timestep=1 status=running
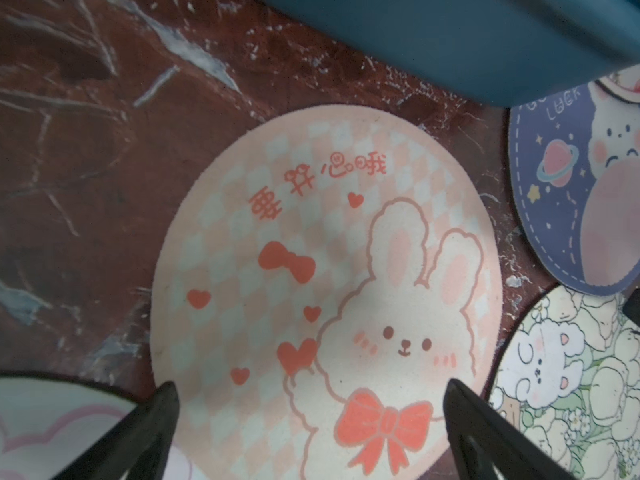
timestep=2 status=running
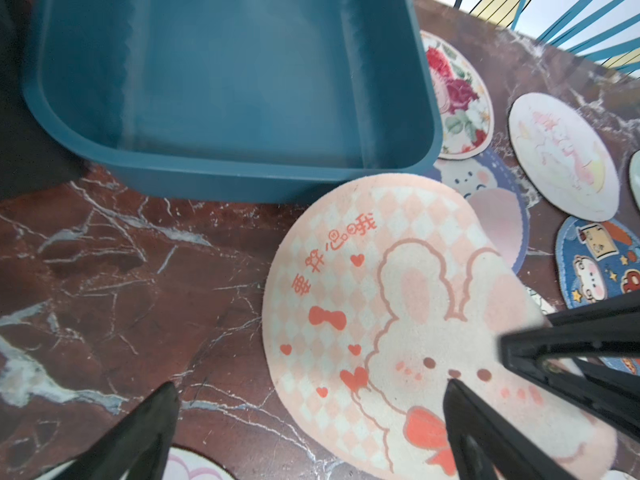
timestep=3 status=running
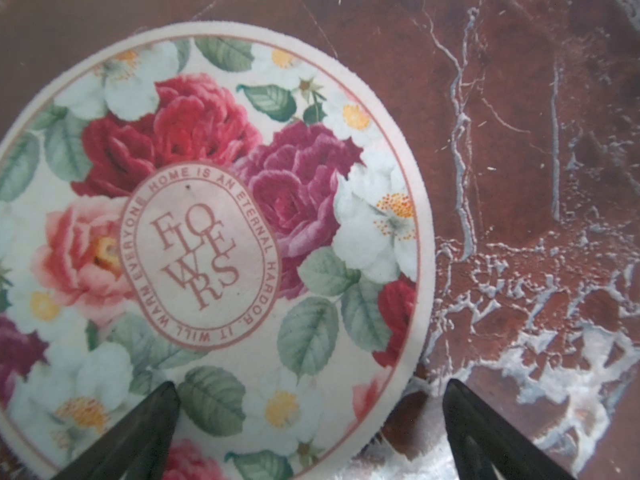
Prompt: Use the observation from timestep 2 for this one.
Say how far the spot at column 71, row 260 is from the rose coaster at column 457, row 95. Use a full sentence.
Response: The spot at column 71, row 260 and the rose coaster at column 457, row 95 sit about 15.9 inches from each other.

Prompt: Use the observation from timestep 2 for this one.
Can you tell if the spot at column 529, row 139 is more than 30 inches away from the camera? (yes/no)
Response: No.

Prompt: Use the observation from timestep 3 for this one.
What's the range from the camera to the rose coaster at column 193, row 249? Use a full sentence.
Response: The rose coaster at column 193, row 249 has a depth from the camera of 4.0 inches.

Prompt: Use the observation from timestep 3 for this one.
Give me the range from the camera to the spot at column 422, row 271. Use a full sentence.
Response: The estimated depth of the spot at column 422, row 271 from the camera is 4.3 inches.

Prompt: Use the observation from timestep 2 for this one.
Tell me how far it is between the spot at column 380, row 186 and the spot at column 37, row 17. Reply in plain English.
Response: Straight-line distance, the spot at column 380, row 186 to the spot at column 37, row 17: 7.6 inches.

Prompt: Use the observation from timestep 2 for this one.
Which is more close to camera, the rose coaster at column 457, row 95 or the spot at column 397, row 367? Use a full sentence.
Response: Between the spot at column 397, row 367 and the rose coaster at column 457, row 95, the nearer to the camera turns out to be the spot at column 397, row 367.

